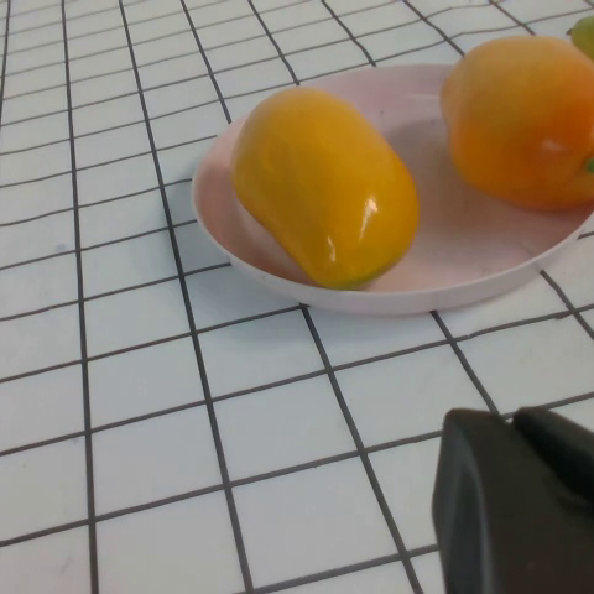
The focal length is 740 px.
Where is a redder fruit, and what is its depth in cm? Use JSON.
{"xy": [532, 118], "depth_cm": 28.8}
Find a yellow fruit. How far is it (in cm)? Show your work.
Position in the image: (328, 186)
Edges: (272, 234), (380, 136)
Size in the image = sqrt((380 - 272)^2 + (234 - 136)^2) = 146 px
Real size: about 5.9 cm
Depth = focal length * real size / size in the image = 740 * 5.9 / 146 = 29.9 cm
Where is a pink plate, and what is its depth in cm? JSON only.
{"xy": [415, 291], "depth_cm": 28.2}
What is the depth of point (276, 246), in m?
0.338
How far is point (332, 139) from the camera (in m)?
0.297
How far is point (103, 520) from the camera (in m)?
0.255
